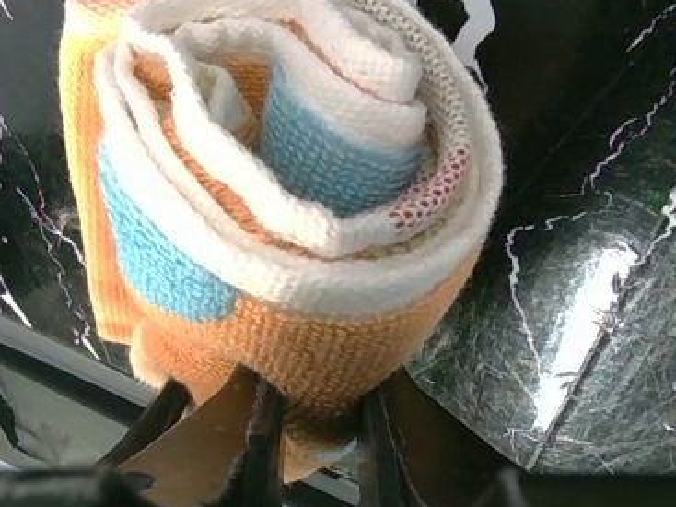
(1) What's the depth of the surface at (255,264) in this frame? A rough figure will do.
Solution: ~10 centimetres
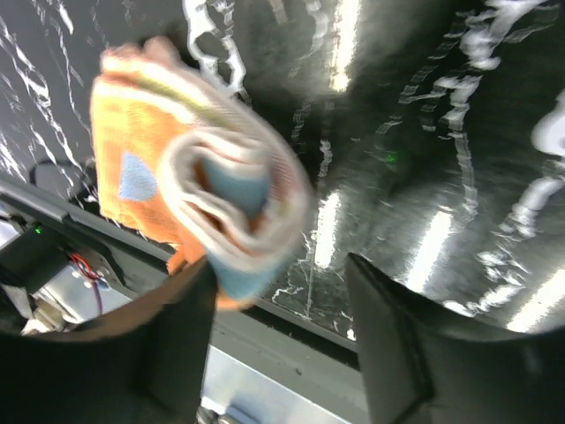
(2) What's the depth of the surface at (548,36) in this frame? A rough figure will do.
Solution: ~9 centimetres
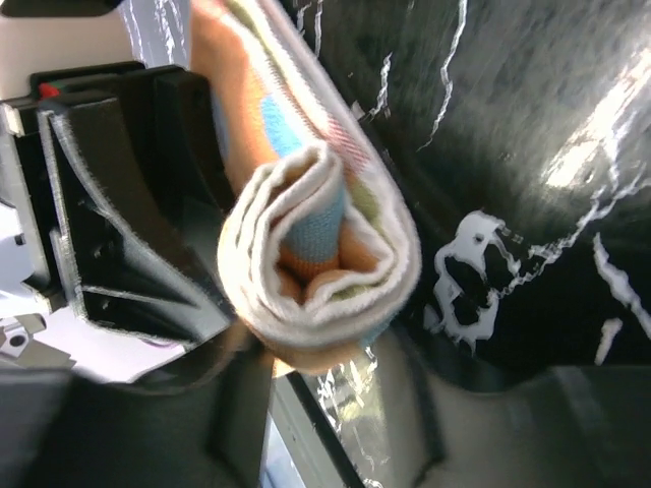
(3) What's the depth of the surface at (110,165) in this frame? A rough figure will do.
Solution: ~14 centimetres
